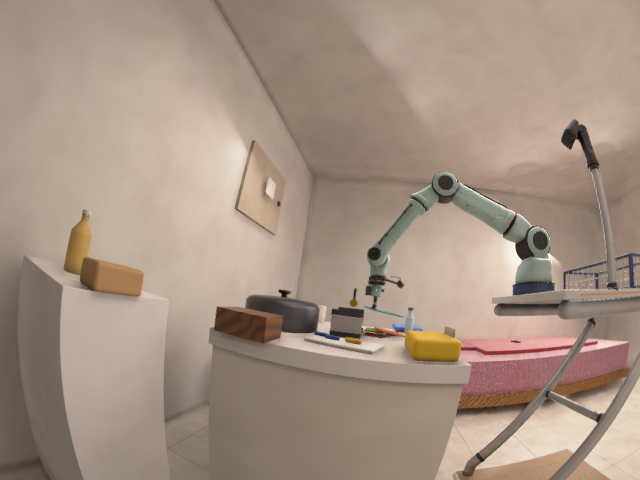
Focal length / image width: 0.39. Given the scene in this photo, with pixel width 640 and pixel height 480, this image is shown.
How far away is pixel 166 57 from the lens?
2.913 ft

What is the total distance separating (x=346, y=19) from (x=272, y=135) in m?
1.288

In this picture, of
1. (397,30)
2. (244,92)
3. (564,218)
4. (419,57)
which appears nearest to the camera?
(397,30)

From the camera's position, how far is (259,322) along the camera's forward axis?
24.18 inches

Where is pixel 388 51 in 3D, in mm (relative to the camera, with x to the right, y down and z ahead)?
(491, -1350, 1412)

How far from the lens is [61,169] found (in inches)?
21.15

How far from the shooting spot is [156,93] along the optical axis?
90.8 cm

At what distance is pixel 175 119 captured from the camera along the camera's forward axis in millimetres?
1079

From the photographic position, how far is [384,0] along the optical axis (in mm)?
1006

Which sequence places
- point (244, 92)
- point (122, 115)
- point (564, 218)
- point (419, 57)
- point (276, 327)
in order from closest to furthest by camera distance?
point (276, 327), point (122, 115), point (419, 57), point (244, 92), point (564, 218)

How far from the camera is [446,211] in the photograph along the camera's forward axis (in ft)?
10.229

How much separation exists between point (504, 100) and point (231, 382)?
258.7cm

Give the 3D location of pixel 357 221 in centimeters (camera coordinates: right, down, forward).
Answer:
(50.3, -24.8, 335.9)

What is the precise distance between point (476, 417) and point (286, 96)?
10.586 ft

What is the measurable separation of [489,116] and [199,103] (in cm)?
235.5

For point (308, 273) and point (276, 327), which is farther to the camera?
point (308, 273)

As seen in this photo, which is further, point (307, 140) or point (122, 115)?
point (307, 140)

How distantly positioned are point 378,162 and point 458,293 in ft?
6.399

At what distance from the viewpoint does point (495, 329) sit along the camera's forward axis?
259.4cm

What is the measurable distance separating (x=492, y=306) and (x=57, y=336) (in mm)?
3710

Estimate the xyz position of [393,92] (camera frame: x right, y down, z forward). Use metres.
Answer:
(0.619, -1.243, 1.818)

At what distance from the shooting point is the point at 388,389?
53.2cm

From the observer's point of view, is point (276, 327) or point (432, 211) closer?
point (276, 327)
